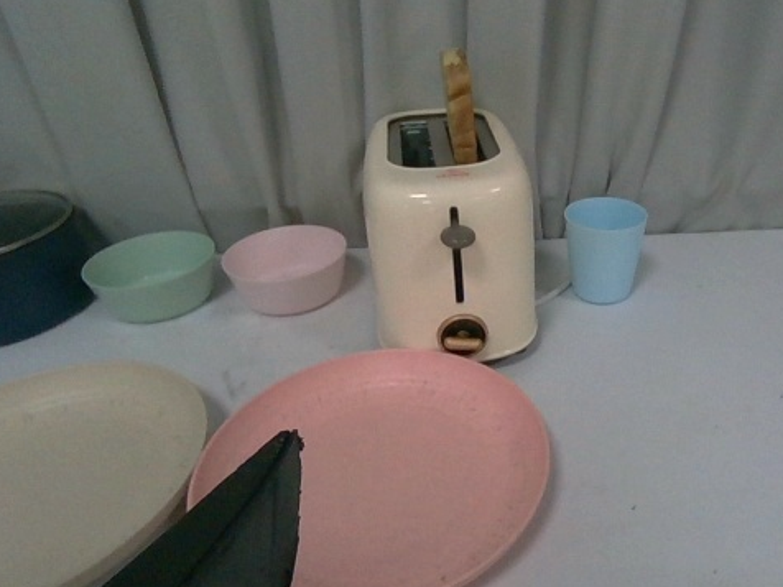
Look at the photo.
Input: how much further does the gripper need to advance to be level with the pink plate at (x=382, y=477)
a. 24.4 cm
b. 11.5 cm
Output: a
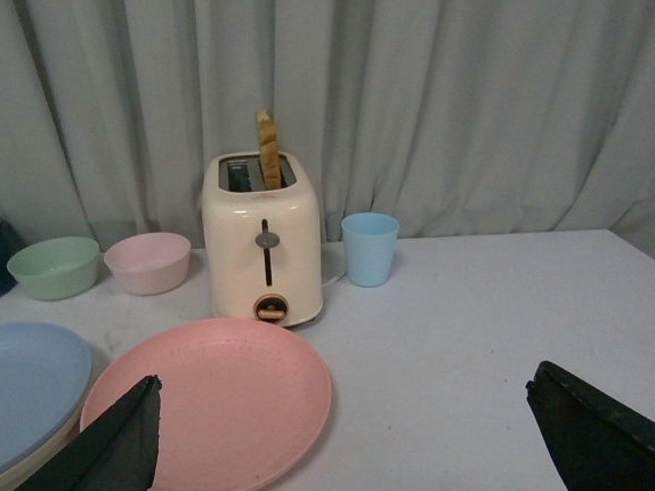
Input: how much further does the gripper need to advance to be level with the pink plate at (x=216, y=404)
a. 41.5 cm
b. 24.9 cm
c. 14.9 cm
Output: b
